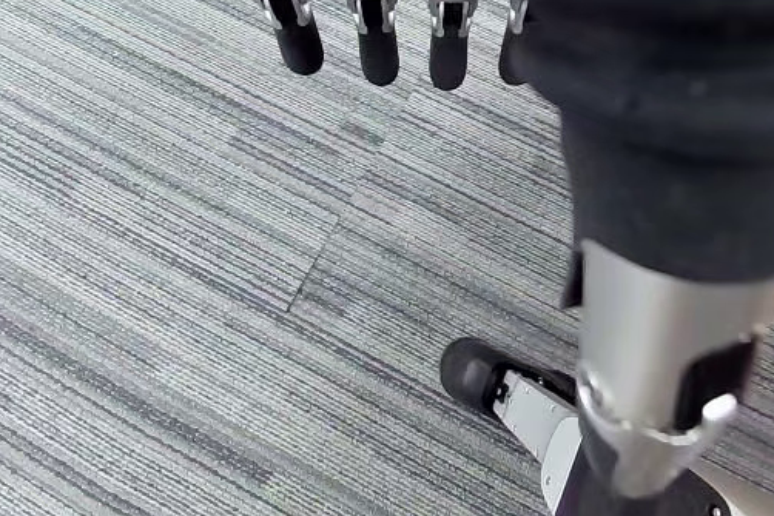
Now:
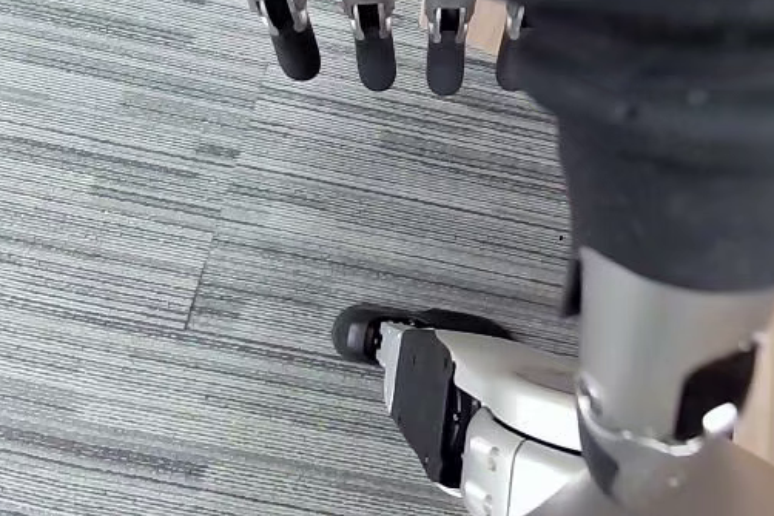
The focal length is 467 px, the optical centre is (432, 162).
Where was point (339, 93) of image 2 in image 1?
[498, 105]
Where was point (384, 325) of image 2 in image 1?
[510, 375]
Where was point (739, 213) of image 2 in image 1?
on the gripper
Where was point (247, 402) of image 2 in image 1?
[331, 414]
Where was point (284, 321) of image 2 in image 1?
[390, 334]
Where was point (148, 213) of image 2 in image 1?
[280, 179]
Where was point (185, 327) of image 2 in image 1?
[288, 309]
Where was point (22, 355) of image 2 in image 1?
[118, 291]
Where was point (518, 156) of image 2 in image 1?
hidden
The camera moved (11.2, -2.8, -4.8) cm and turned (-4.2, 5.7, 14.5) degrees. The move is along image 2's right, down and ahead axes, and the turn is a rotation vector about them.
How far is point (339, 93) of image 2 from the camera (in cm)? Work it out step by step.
Same point in image 1: (498, 105)
Lens distortion: small
With the camera's turn undone = (498, 105) rotated by (4.2, -5.7, -14.5) degrees = (431, 62)
Shift in x = 431 - 339 = 92 px
Pixels from centre = 431 - 432 = -1 px
Depth = (focal length · move right - pixels from centre · move ahead) / shift = (467 · 11.2 - (-1) · (-4.8)) / 92 = (5230.4 - 4.8) / 92 = 5225.6 / 92 = 56.8 cm
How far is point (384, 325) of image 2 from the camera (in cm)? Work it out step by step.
Same point in image 1: (510, 375)
Lens distortion: small
With the camera's turn undone = (510, 375) rotated by (4.2, -5.7, -14.5) degrees = (506, 313)
Shift in x = 506 - 384 = 122 px
Pixels from centre = 506 - 432 = 74 px
Depth = (focal length · move right - pixels from centre · move ahead) / shift = (467 · 11.2 - 74 · (-4.8)) / 122 = (5230.4 - (-355.2)) / 122 = 5585.6 / 122 = 45.8 cm
